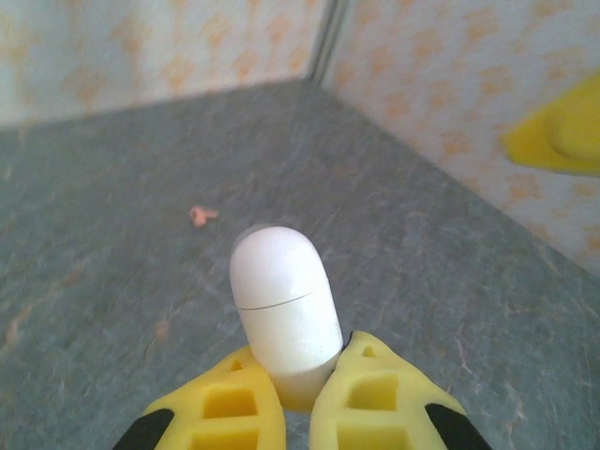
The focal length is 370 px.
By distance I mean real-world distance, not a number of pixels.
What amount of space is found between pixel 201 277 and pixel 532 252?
501 mm

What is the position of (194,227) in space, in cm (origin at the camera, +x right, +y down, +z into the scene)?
(-11.5, 0.2, 42.2)

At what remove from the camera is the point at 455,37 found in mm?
626

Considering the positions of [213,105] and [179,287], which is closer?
[179,287]

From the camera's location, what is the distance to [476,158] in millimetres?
673

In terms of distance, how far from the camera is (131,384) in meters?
0.290

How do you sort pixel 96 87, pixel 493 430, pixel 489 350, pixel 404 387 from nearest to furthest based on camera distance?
pixel 404 387 < pixel 493 430 < pixel 489 350 < pixel 96 87

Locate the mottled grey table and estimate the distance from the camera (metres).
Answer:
(95, 300), 0.330 metres

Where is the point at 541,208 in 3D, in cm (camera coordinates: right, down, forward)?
(42.4, -3.0, 63.0)

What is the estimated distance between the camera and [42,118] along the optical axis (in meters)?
0.483

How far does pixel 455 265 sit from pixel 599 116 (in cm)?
40.5

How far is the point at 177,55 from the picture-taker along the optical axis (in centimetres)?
57.2

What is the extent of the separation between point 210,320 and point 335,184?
29.1cm

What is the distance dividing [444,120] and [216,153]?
1.428 feet

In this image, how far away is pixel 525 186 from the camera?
0.634 meters

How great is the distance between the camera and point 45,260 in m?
0.345

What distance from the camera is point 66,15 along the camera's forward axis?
0.436 m

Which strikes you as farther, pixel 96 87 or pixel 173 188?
pixel 96 87
